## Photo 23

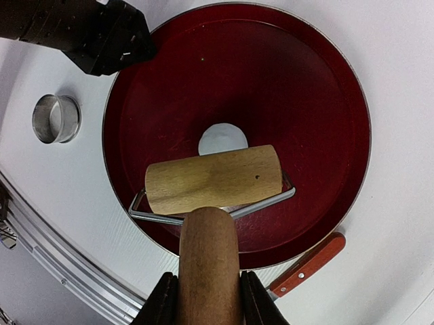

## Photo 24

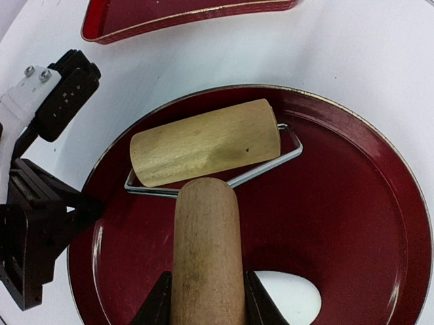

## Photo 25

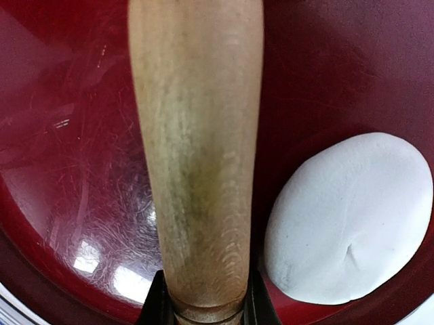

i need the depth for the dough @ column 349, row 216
73mm

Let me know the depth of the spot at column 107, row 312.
109mm

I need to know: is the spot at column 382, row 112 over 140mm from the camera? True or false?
false

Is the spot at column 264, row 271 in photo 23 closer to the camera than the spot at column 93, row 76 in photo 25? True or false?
false

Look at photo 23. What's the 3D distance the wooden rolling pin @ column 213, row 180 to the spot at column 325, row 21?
236mm

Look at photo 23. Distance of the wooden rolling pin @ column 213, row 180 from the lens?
154mm

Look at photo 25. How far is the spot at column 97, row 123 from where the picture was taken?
76mm

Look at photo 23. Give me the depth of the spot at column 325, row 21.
223mm

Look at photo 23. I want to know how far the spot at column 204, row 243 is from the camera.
92mm

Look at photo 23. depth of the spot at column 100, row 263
316mm

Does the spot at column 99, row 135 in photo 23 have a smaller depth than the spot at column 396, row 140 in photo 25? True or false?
false

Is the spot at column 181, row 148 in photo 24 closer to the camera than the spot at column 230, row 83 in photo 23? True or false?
true

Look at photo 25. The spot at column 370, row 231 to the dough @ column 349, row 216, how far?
16mm

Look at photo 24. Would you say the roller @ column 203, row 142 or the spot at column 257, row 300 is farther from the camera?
the roller @ column 203, row 142

